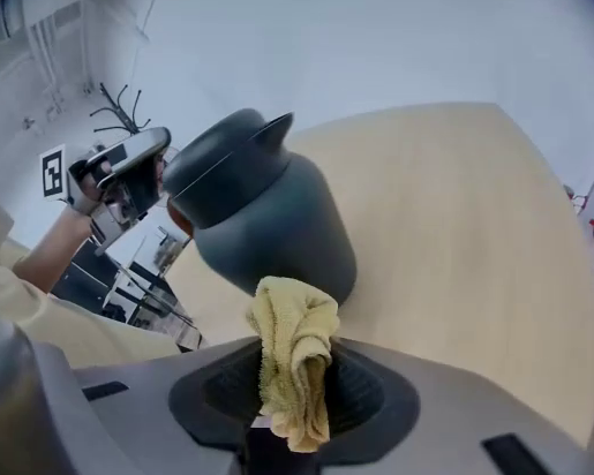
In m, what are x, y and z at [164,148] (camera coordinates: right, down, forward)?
(-0.159, -0.111, 0.170)

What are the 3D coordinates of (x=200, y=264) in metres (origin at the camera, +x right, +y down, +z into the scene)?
(-0.291, 0.079, 0.480)

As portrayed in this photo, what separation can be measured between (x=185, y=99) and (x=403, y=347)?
212.7cm

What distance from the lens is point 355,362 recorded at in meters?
0.068

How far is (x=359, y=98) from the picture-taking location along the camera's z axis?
732mm

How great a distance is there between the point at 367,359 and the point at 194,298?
0.440 meters

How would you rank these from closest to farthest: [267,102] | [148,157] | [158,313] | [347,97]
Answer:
[148,157] < [347,97] < [267,102] < [158,313]

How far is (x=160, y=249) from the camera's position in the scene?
268.9cm

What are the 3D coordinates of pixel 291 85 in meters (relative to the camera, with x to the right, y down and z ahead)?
(-0.029, -0.878, 0.841)

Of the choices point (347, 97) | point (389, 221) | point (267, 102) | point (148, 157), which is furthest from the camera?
point (267, 102)

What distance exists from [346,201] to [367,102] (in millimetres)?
746

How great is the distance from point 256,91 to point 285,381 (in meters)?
1.386

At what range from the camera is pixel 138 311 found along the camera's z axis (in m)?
2.376

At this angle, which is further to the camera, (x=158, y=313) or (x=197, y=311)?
(x=158, y=313)

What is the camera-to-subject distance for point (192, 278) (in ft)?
1.483

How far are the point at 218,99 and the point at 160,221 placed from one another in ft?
8.839

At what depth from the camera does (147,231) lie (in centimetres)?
261.9

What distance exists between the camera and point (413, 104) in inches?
24.04

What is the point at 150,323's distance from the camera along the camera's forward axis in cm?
198.6

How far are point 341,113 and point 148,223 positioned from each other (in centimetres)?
349.9

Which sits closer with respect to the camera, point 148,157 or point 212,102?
point 148,157

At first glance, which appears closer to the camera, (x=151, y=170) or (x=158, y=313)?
(x=151, y=170)

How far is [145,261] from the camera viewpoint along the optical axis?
2581mm
